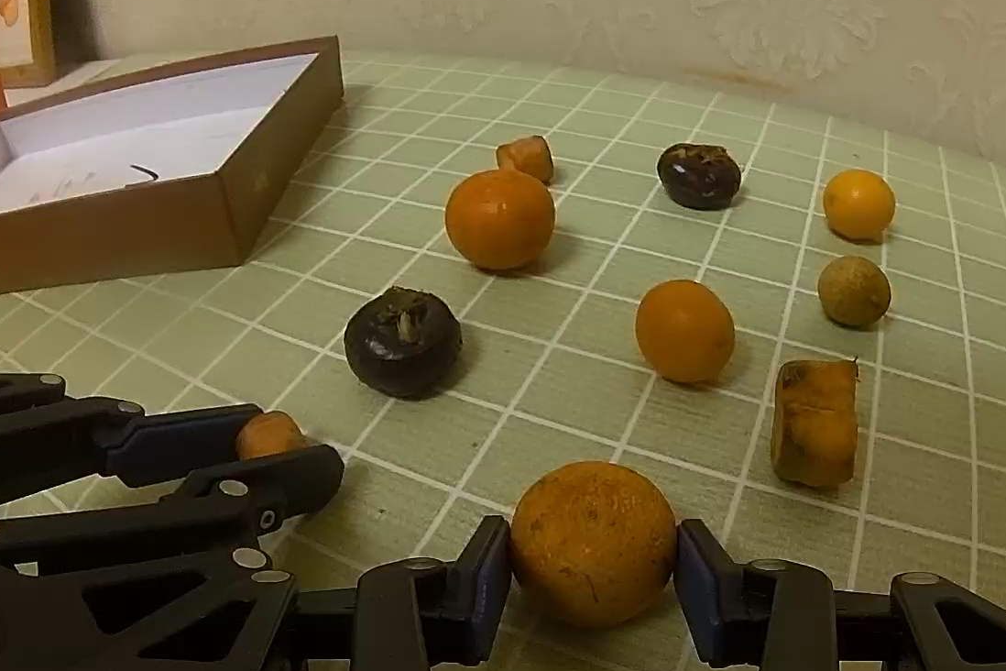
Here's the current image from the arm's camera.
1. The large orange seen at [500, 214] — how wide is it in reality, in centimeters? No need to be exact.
Best guess: 4cm.
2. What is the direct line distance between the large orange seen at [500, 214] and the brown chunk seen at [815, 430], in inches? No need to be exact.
Approximately 6in.
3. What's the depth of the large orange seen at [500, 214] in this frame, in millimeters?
252mm or so.
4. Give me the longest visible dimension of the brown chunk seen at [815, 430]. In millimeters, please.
Approximately 35mm.
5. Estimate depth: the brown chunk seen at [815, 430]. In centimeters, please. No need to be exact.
Depth: 18cm.
